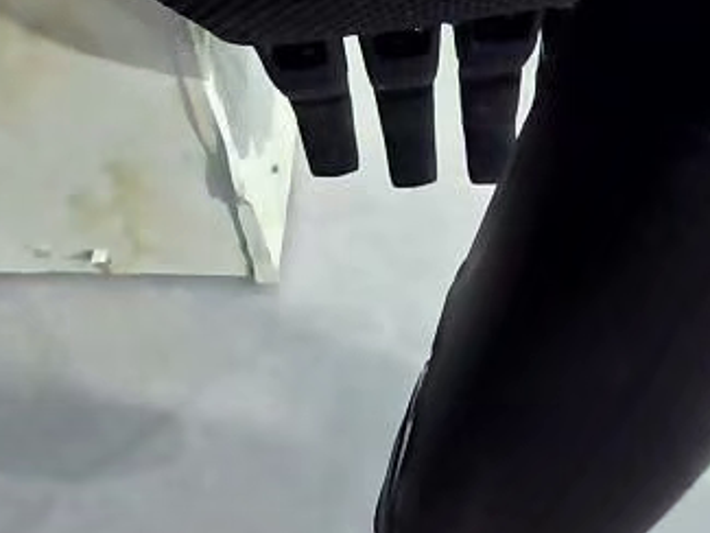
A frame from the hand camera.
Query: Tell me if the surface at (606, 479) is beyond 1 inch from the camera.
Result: Yes.
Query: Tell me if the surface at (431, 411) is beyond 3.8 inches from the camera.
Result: No.
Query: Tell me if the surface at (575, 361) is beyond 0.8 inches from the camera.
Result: Yes.
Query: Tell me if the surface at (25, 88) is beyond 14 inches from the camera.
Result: No.
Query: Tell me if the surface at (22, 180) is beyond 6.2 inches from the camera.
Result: Yes.
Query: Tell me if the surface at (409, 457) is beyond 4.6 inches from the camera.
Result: No.
